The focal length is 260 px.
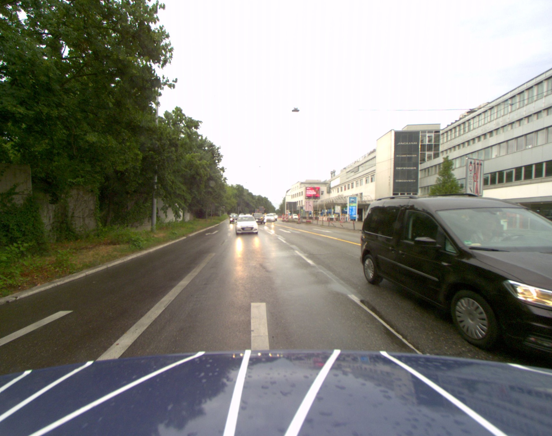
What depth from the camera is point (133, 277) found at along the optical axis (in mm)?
7193

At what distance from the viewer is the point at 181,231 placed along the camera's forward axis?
21.1 metres

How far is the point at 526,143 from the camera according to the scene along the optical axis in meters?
32.8

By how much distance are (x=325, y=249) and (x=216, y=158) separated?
32511 mm

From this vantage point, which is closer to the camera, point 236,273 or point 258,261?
point 236,273

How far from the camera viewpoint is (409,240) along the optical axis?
456cm

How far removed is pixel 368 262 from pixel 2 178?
11008mm

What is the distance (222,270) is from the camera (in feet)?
26.1

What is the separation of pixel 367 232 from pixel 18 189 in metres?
10.7

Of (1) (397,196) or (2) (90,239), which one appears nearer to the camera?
(2) (90,239)

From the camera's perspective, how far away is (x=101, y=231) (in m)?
13.0

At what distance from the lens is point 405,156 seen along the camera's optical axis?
56.6m

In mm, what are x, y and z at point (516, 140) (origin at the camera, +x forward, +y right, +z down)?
(34106, 27738, -9018)

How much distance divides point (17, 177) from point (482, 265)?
1187 centimetres

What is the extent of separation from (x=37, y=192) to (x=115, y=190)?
13.3ft

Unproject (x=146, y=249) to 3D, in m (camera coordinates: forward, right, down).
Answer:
(11.72, -6.10, 1.47)

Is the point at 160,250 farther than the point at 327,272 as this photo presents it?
Yes

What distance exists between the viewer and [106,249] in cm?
1014

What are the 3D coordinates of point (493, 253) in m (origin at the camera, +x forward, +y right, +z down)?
(4.39, 3.27, 0.53)

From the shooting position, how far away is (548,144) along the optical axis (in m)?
29.7

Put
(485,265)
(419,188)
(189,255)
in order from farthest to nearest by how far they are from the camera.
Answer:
(419,188) → (189,255) → (485,265)

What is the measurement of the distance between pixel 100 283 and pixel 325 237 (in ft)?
44.7

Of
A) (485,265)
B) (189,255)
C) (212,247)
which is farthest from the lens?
(212,247)
